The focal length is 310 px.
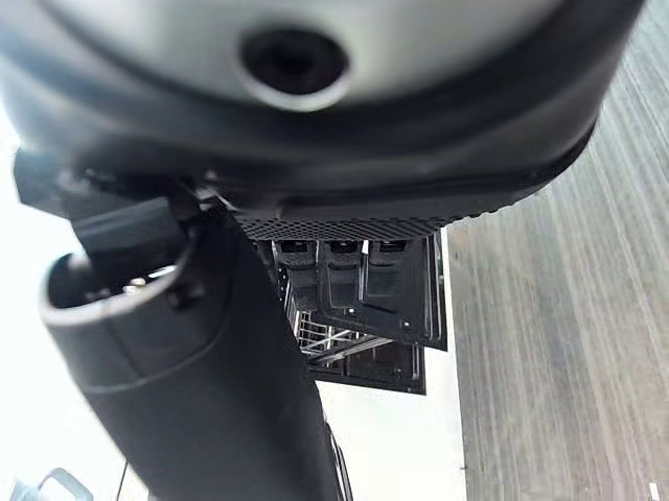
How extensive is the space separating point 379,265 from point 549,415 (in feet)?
2.740

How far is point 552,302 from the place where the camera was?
774mm

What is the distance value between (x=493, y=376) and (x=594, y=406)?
24.0 centimetres

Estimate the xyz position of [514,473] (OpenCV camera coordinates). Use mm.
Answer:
(452, 527, 775)

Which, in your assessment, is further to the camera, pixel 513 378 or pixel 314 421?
pixel 513 378

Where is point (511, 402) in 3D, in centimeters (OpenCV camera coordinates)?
(46.5, 36.8, 81.5)

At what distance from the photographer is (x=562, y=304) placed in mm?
752

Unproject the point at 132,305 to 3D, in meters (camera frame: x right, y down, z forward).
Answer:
(-0.031, 0.007, 0.048)

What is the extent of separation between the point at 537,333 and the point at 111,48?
37.42 inches

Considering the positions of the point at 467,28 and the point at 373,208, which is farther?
the point at 373,208

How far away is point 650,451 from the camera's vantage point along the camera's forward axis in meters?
0.560

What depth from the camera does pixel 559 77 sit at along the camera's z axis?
0.047 meters

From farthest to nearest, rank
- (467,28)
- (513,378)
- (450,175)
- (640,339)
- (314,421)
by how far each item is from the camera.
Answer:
(513,378) > (640,339) > (314,421) > (450,175) > (467,28)

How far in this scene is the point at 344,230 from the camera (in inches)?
3.58

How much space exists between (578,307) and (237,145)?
2.943 ft

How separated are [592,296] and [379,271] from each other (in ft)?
2.567

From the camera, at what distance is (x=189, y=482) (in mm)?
61

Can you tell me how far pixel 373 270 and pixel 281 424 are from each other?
9.8 centimetres

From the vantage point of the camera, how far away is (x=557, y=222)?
80.0 centimetres

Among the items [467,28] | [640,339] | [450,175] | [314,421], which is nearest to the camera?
[467,28]

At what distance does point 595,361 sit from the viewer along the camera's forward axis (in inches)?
26.39

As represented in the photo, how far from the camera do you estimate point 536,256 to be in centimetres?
83.0

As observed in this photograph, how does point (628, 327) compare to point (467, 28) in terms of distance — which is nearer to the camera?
point (467, 28)
